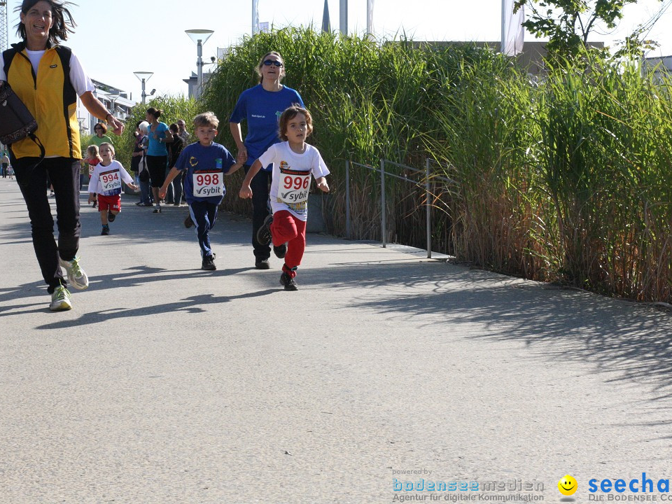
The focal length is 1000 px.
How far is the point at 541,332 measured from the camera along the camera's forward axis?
18.6 ft

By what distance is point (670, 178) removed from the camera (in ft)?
20.9

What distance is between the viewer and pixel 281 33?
50.6 ft

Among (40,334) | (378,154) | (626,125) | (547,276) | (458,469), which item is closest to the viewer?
(458,469)

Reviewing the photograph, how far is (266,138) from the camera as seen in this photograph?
9043mm

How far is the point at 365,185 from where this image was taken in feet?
40.0

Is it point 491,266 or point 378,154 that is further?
point 378,154

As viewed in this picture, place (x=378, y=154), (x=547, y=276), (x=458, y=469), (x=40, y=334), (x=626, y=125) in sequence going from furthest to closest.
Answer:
(x=378, y=154)
(x=547, y=276)
(x=626, y=125)
(x=40, y=334)
(x=458, y=469)

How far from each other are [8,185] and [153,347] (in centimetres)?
3863

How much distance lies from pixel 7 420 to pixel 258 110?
17.9ft

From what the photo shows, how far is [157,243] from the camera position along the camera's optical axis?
11.8 meters

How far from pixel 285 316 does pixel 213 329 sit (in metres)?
0.60

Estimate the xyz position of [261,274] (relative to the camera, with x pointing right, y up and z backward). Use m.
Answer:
(-0.64, -0.19, -8.64)

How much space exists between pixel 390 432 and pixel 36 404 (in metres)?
1.50

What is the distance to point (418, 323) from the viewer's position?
6.05 metres

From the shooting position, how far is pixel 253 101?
900 cm

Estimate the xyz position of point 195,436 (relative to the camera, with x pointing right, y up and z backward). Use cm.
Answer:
(-51, -67, -364)

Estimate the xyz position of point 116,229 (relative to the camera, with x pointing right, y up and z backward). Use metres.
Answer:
(-3.06, 0.31, -13.96)

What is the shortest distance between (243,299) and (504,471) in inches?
161

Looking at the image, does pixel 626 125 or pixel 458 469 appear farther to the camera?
pixel 626 125

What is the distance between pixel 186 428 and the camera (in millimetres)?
3752

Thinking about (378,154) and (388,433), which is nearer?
(388,433)

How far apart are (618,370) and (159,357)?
224 centimetres
